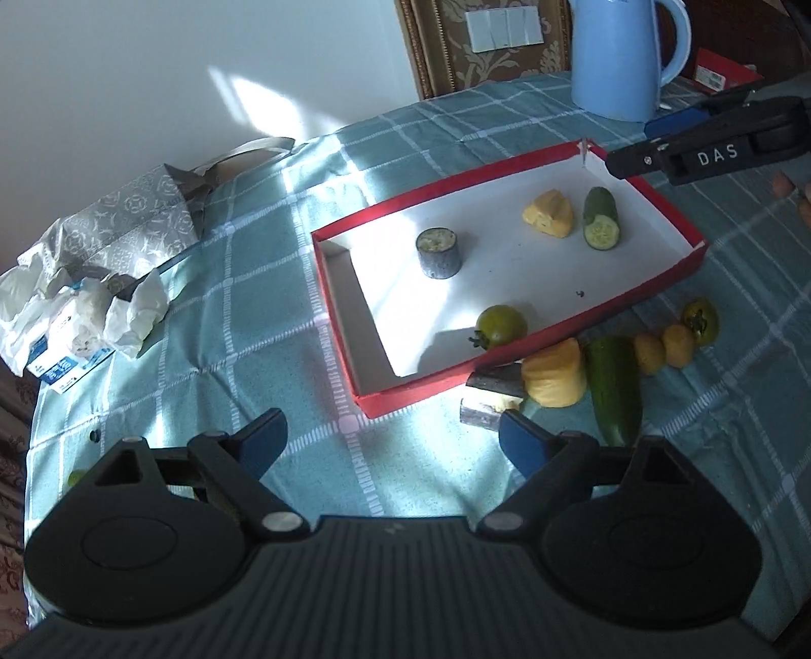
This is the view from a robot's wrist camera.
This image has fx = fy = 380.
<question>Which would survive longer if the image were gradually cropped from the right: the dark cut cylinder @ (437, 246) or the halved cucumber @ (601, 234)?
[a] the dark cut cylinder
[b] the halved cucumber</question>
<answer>[a] the dark cut cylinder</answer>
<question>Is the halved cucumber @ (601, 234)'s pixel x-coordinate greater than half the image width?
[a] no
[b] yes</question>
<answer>[b] yes</answer>
